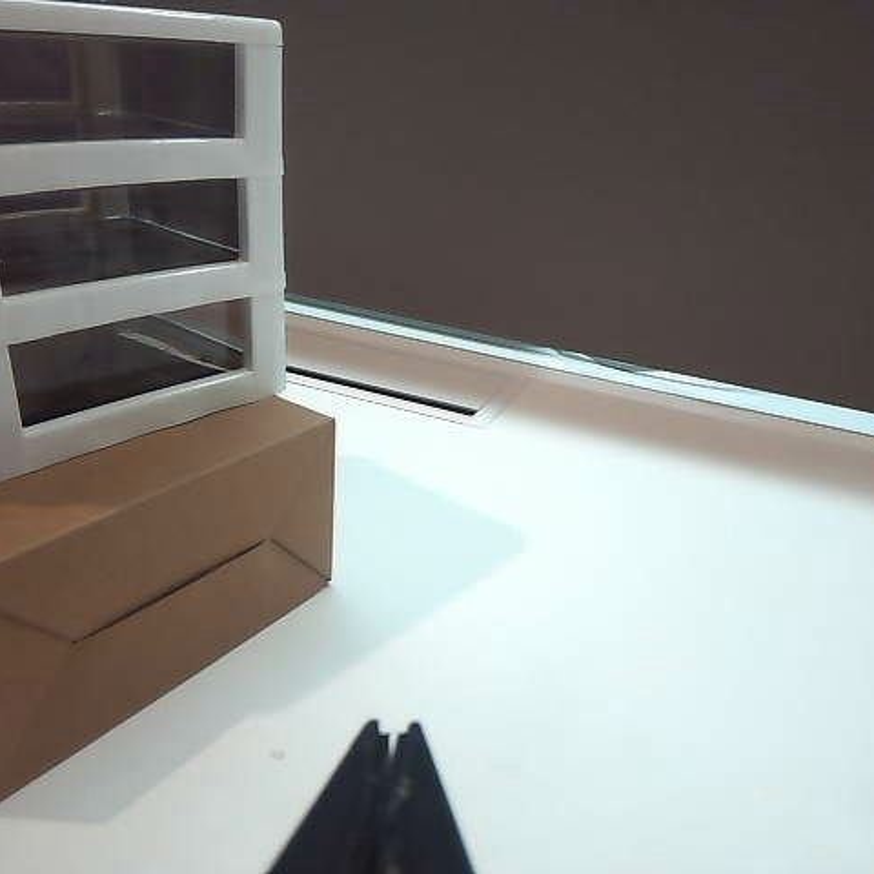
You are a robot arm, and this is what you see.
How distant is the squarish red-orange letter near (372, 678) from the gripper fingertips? I don't see the squarish red-orange letter anywhere in the frame.
